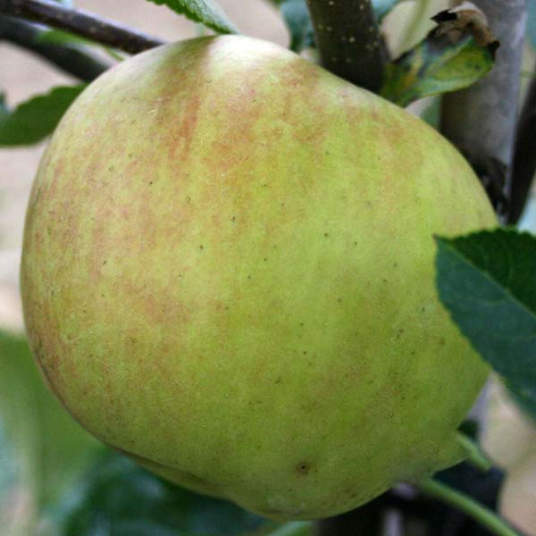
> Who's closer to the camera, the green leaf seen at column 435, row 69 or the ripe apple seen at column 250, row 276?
ripe apple
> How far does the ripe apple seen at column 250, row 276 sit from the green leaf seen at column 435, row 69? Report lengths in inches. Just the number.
2.5
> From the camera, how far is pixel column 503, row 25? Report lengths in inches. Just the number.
10.1
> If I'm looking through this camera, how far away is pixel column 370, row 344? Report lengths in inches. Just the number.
8.6
